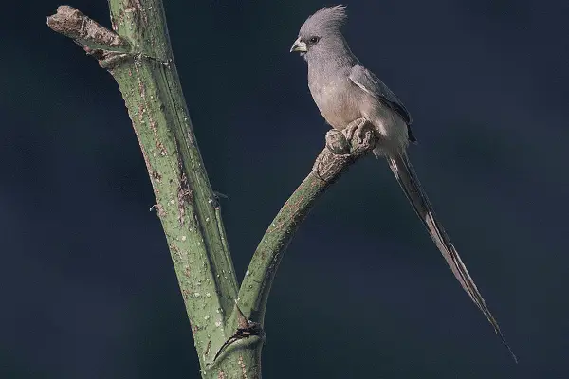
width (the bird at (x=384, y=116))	0.061 m
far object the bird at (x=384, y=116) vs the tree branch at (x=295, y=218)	The bird
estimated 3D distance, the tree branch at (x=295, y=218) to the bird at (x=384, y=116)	0.176 m
